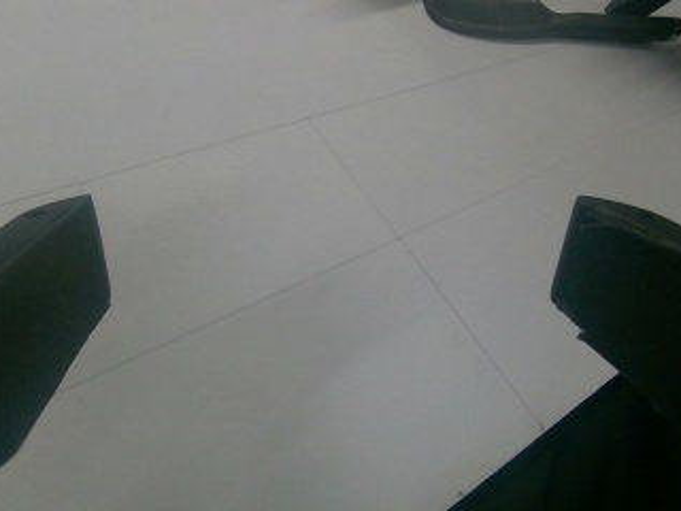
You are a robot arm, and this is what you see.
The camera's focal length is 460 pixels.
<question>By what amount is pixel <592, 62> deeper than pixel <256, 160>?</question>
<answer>14.1 centimetres more distance.</answer>
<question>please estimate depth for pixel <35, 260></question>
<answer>It's 6.5 centimetres away.</answer>
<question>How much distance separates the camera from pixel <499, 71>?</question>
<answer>Around 34.4 centimetres.</answer>
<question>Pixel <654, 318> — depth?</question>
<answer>About 7.6 centimetres.</answer>
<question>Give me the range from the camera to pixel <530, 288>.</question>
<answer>Depth: 24.5 centimetres.</answer>
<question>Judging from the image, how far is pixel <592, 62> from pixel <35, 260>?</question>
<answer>They're about 43.0 centimetres apart.</answer>
